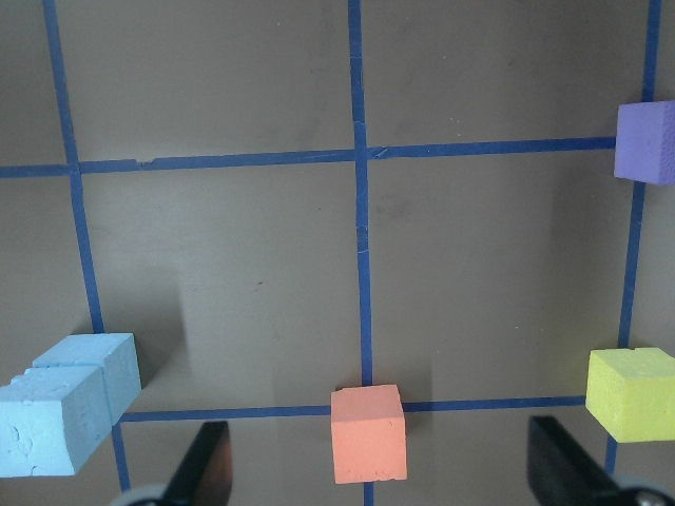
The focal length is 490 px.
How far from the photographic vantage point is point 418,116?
1.330 ft

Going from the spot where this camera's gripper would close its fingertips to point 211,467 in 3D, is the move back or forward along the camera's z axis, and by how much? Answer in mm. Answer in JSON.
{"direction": "back", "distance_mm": 35}

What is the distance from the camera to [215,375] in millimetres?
460

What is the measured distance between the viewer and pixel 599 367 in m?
0.439

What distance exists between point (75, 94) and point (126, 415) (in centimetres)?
29.8

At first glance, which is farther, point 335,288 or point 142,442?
point 142,442

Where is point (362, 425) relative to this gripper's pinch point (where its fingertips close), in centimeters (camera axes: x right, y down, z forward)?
(0.5, 8.7, 24.7)

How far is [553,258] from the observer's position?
1.421 feet

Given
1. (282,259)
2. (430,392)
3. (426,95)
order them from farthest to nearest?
(430,392)
(282,259)
(426,95)

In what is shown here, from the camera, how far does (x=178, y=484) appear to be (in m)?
0.111

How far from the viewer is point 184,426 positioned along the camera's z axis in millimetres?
473

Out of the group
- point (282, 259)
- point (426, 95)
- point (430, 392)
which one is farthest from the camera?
point (430, 392)

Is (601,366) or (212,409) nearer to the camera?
(601,366)

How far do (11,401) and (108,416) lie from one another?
0.078 meters

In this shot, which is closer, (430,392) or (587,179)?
(587,179)

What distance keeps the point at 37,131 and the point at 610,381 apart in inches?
21.00

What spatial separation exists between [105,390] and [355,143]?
0.948 feet

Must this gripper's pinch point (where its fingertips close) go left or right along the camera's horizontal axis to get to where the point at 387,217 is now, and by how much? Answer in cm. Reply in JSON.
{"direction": "right", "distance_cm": 2.7}

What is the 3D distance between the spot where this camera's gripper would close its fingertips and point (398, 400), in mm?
285

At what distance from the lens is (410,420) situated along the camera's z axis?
470mm

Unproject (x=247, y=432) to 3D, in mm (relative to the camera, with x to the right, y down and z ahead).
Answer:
(-94, 178, 474)

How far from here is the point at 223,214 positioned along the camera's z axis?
0.425 m

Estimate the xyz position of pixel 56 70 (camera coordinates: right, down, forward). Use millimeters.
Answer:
(-235, -147, 397)

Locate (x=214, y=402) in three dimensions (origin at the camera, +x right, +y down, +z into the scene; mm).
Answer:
(-124, 146, 467)

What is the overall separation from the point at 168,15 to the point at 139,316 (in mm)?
260

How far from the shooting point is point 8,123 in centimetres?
40.7

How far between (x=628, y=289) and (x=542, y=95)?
0.629 feet
